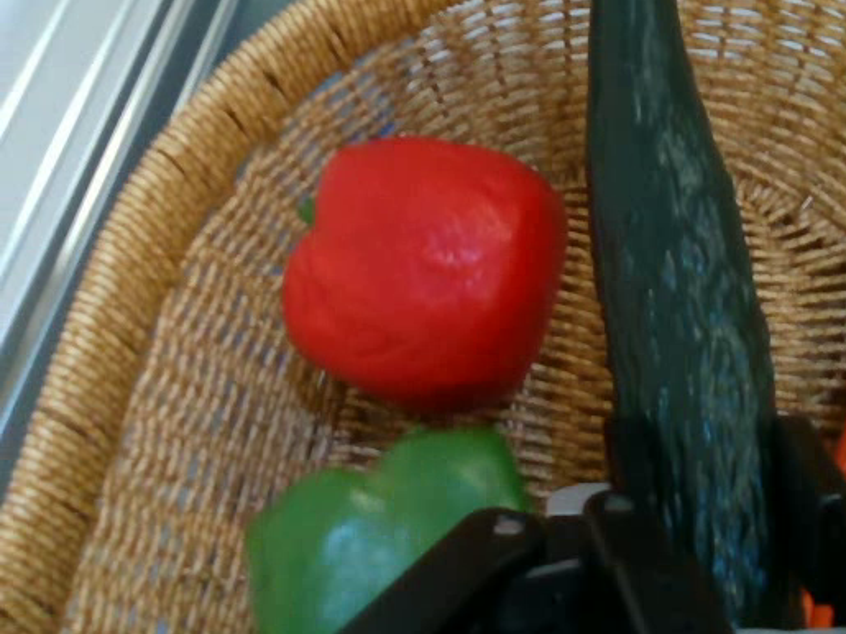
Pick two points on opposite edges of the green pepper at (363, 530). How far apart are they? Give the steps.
Physical span ≈ 6.4 cm
Edges: (253, 609), (498, 435)
Span in the image = √((498 − 253)² + (609 − 435)²) = 301 px
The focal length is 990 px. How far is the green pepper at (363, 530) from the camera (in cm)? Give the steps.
Depth = focal length × physical span ÷ span in the image = 990 × 6.4 ÷ 301 = 21.0 cm
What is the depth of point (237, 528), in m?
0.28
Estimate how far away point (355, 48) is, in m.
0.28
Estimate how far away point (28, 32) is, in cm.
43.6
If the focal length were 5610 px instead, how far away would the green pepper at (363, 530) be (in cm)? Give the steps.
Depth = focal length × physical span ÷ span in the image = 5610 × 6.4 ÷ 301 = 119.3 cm
